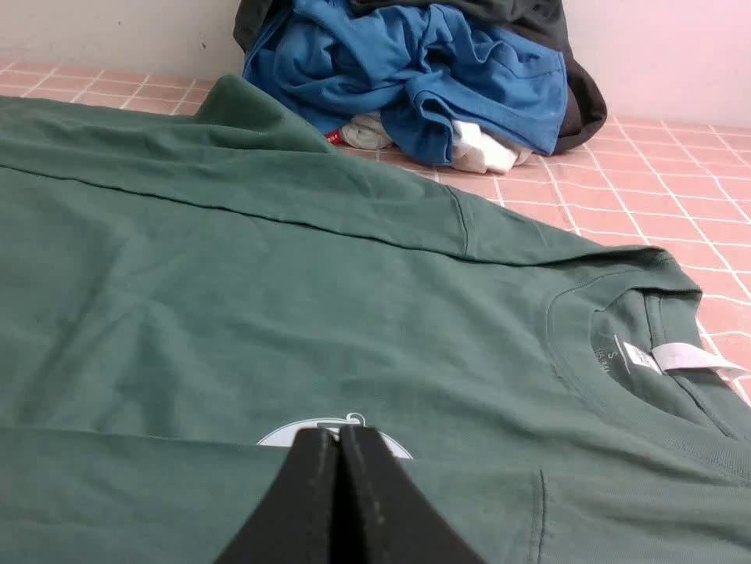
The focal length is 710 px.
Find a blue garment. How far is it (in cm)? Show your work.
Position in the image: (429, 67)
Edges: (262, 33), (561, 121)
Span in pixels = √((561 − 262)² + (121 − 33)²) = 312 px
True span ≈ 26.0 cm
Depth = focal length × true span ÷ span in pixels = 710 × 26.0 ÷ 312 = 59.2 cm
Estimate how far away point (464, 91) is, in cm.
57.6
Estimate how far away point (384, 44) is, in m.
0.57
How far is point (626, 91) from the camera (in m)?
0.71
